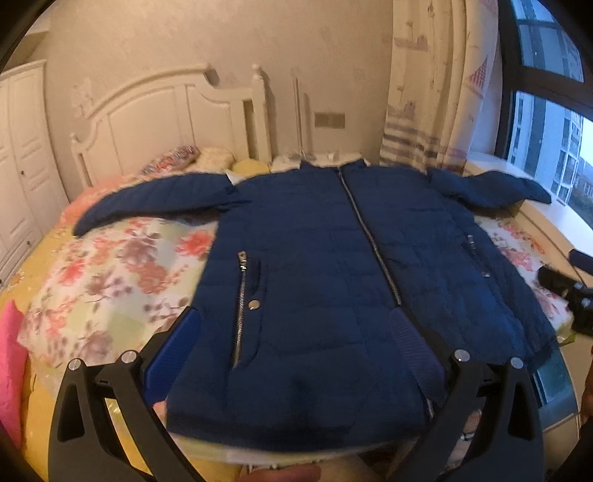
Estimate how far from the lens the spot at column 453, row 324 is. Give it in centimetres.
21.2

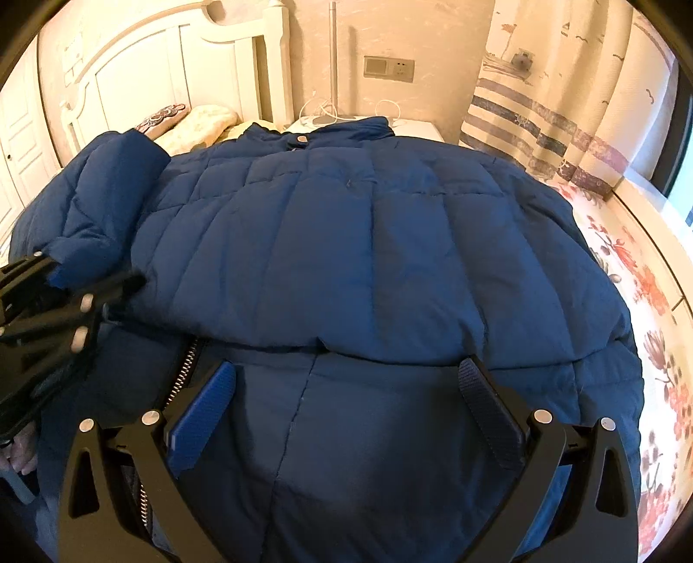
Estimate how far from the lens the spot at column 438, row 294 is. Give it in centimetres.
12.5

